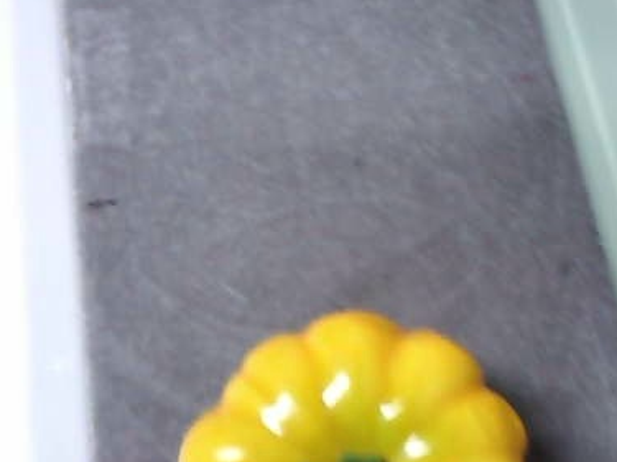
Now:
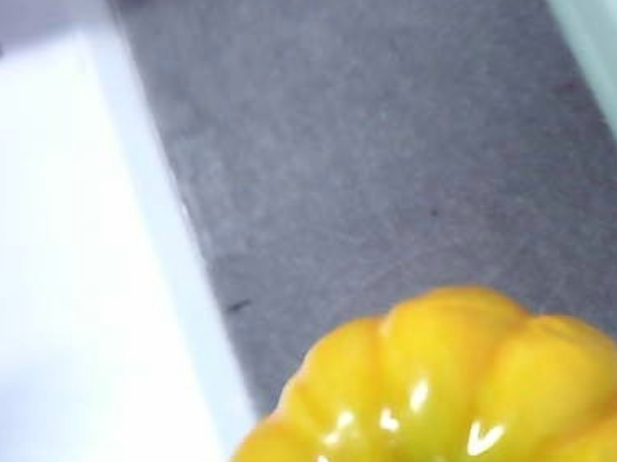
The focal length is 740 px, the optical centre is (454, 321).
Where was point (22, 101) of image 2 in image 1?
out of view
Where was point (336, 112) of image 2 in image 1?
[274, 31]
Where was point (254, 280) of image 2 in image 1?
[127, 182]
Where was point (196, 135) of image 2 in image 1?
[107, 10]
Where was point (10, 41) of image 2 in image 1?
out of view
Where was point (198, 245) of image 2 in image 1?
[70, 127]
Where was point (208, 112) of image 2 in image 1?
out of view
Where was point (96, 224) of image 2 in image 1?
out of view
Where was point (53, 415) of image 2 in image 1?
out of view
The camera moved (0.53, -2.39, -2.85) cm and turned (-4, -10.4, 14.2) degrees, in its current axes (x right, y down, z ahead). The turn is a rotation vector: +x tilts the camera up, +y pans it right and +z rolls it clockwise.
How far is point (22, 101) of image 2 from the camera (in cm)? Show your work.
Match in image 1: out of view, so can't triangulate
Estimated depth ≈ 31.2 cm
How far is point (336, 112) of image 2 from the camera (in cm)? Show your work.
Match in image 1: (274, 31)
Lens distortion: small
Without the rotation = (274, 31) rotated by (4, 10.4, -14.2) degrees = (337, 19)
Shift in y = 19 - 112 = -93 px
Pixels from centre = 19 - 321 = -302 px
Depth = (focal length · move down - pixels from centre · move ahead) / shift = (740 · (-2.39) - (-302) · (-2.85)) / (-93) = (-1768.6 - 860.7) / (-93) = -2629.3 / (-93) = 28.3 cm
